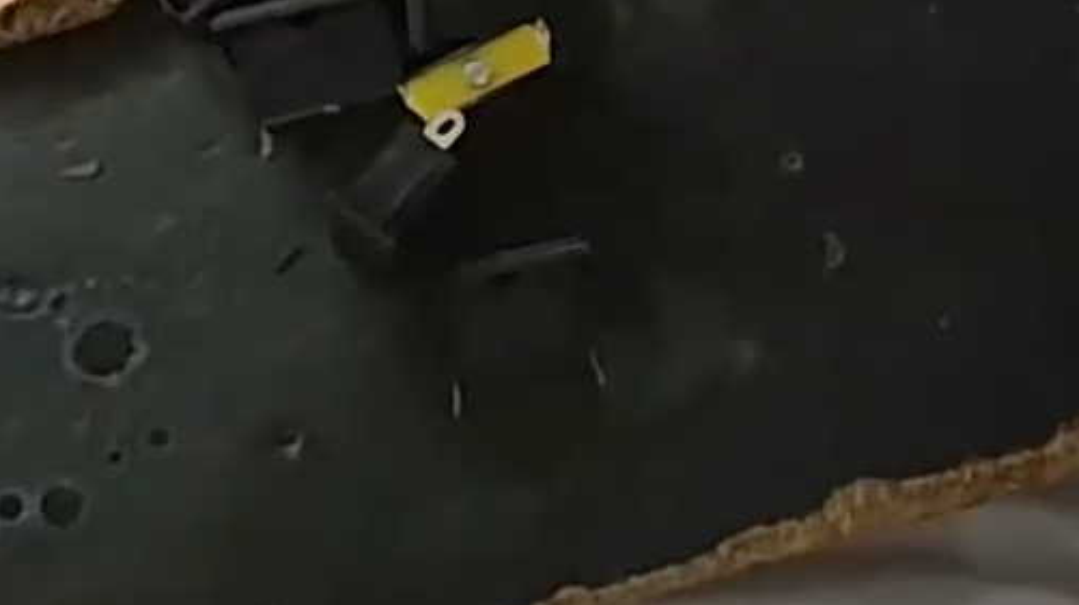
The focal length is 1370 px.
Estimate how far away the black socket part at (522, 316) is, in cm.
27.0
